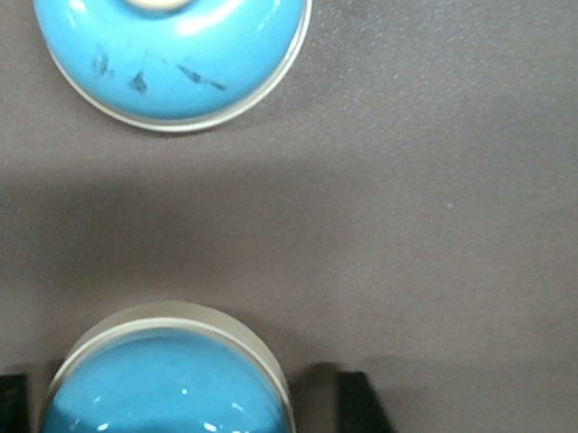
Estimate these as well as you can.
The point at (144, 19) vs the point at (488, 296): is the first one nearer the camera? yes
Judging from the image, how far is the point at (144, 19) from the point at (371, 330)? I get 0.096 meters.
How far into the scene is the point at (156, 256), counting from the camera? Close to 0.152 meters.
I want to know how far the point at (139, 278) is from the camera. I'd estimate 0.152 meters.
Quick one: depth of the point at (189, 296)? 0.154 meters, roughly.
